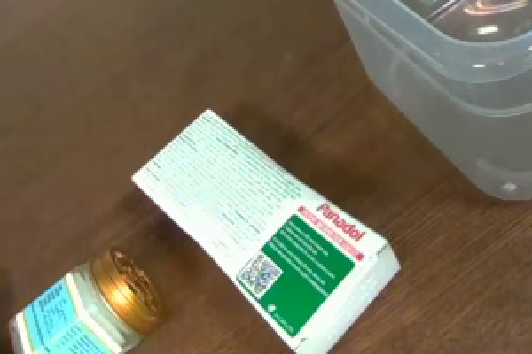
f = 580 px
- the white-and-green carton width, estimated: 4.6 cm.
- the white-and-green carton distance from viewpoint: 21.2 cm.
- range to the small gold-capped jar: 22.3 cm.
